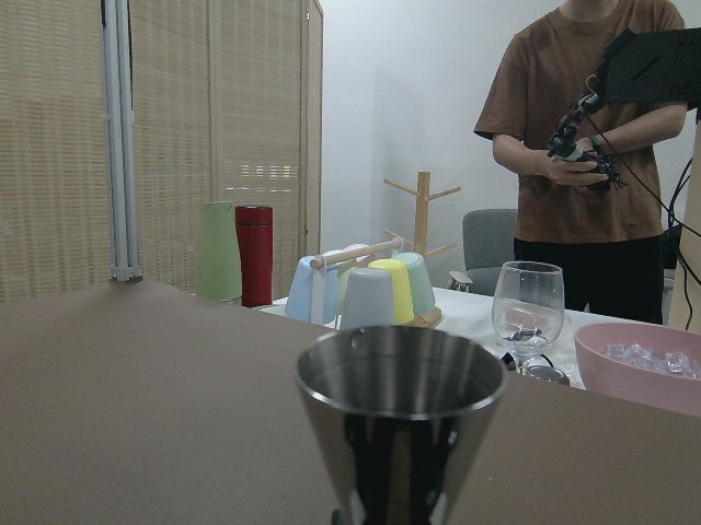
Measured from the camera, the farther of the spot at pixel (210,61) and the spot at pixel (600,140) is the spot at pixel (210,61).
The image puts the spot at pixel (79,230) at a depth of 1.21 meters.
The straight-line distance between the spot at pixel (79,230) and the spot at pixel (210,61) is 0.66 meters.
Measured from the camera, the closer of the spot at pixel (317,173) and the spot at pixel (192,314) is the spot at pixel (192,314).
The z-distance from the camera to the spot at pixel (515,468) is 0.34 meters.
